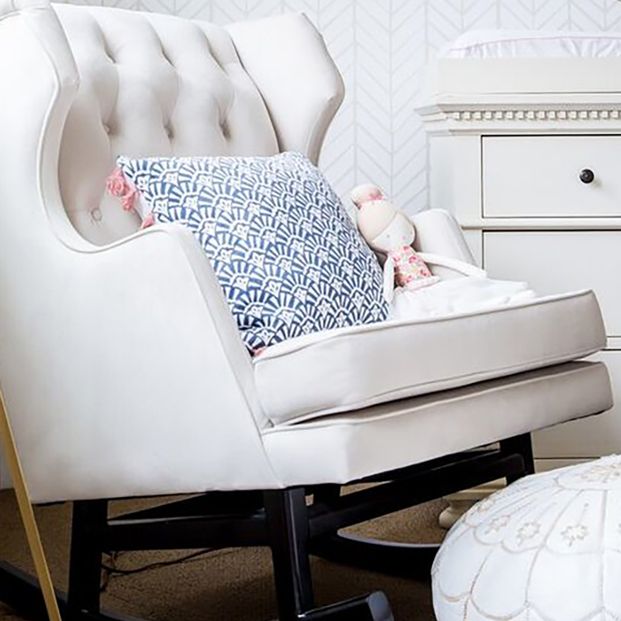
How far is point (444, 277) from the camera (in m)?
2.350
